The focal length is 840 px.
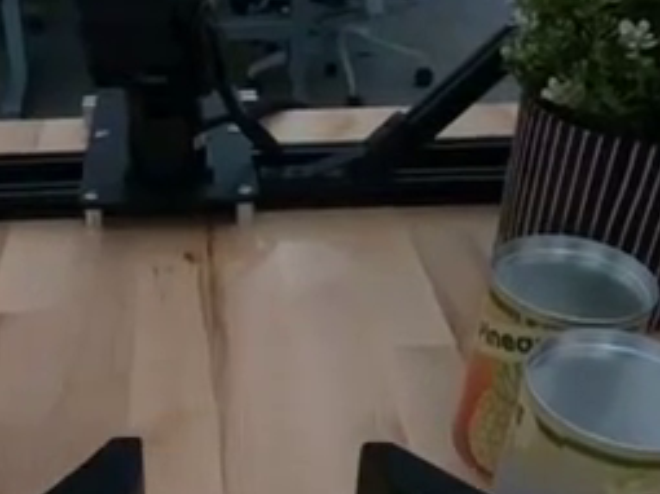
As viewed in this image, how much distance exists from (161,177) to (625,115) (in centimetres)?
29.6

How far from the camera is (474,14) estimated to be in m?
3.48

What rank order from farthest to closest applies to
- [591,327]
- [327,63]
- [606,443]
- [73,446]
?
[327,63] > [73,446] > [591,327] > [606,443]

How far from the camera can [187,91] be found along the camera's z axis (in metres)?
0.57

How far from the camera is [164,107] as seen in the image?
0.57 metres

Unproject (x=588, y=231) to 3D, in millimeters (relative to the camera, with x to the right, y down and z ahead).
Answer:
(137, -7, 485)

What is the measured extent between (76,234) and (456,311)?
259 mm

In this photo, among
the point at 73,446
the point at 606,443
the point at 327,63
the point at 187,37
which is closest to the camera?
the point at 606,443

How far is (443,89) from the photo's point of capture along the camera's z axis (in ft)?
1.97

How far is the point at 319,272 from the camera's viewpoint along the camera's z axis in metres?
0.54

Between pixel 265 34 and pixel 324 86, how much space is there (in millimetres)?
329

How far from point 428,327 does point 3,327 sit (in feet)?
0.81

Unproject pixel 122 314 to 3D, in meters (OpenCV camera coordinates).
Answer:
(-0.124, 0.040, 0.489)

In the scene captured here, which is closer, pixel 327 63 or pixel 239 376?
pixel 239 376

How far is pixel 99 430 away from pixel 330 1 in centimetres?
303.0

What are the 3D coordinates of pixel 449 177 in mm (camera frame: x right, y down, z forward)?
(81, -48, 628)

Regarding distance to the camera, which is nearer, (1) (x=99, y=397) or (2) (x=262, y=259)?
(1) (x=99, y=397)

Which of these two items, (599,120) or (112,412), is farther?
(599,120)

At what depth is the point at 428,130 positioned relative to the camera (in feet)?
2.01

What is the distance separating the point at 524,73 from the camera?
475mm

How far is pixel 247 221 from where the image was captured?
0.59 metres

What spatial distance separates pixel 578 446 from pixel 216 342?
23.4 cm

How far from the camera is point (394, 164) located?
0.63 m
